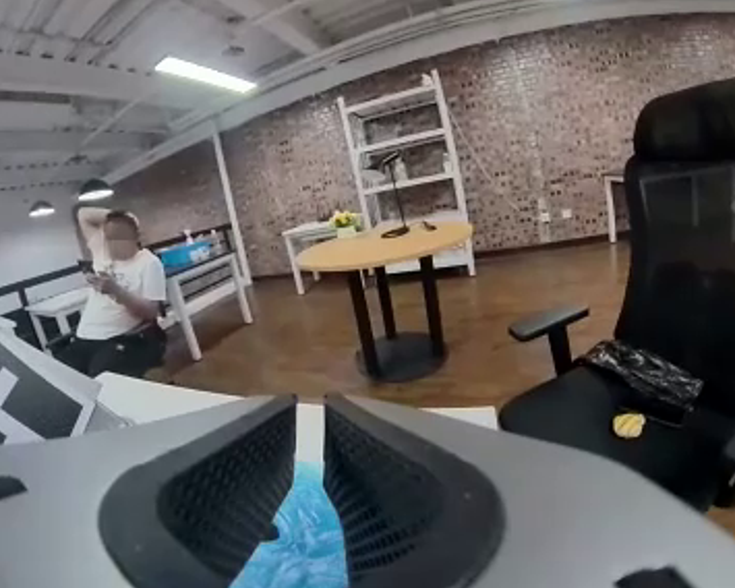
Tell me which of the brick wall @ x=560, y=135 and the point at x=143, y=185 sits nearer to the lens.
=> brick wall @ x=560, y=135
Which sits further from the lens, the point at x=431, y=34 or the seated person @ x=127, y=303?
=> point at x=431, y=34
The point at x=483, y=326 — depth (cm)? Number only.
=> 215.8
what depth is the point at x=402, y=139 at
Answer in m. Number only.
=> 2.753
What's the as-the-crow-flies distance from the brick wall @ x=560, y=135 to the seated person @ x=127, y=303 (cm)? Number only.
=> 402.9
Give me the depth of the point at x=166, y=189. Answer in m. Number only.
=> 4.352
